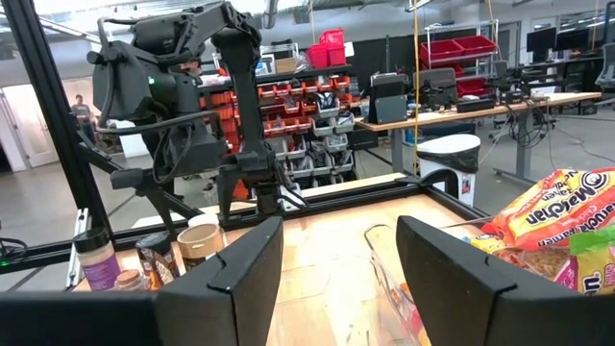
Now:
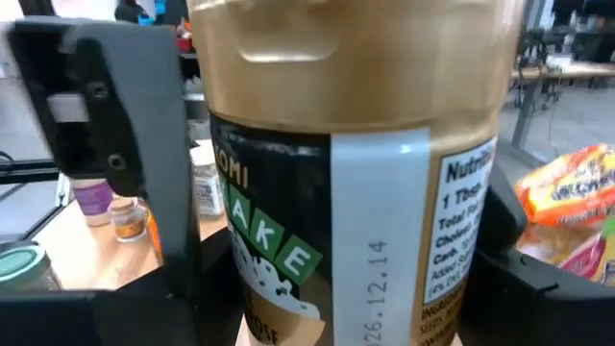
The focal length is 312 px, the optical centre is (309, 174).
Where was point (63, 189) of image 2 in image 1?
[74, 269]
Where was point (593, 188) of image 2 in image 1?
[564, 208]
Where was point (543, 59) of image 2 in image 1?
[527, 92]
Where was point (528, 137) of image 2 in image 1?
[531, 166]
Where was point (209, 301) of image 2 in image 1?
on the gripper
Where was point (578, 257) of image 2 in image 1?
[560, 277]
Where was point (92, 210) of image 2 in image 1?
[100, 285]
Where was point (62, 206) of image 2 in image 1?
[73, 285]
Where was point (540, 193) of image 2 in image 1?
[518, 219]
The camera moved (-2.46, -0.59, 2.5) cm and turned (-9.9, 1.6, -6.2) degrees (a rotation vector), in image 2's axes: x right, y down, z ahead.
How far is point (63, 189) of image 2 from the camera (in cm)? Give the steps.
In image 1: (74, 269)
Lens distortion: small
Corrected for the turn = (74, 269) rotated by (9.9, -1.6, 6.2) degrees = (61, 188)
Disparity in x = 61 - 63 = -2 px, too small to triangulate
Estimated depth ≈ 55.6 cm
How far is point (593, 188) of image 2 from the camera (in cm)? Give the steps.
In image 1: (564, 208)
Lens distortion: small
Corrected for the turn = (564, 208) rotated by (9.9, -1.6, 6.2) degrees = (545, 180)
Disparity in x = 545 - 593 = -48 px
Pixels from centre = 545 - 309 = 236 px
Depth = (focal length · move right - pixels from centre · move ahead) / disparity = (312 · (-2.46) - 236 · 2.5) / (-48) = (-767.52 - 590) / (-48) = -1357.52 / (-48) = 28.3 cm
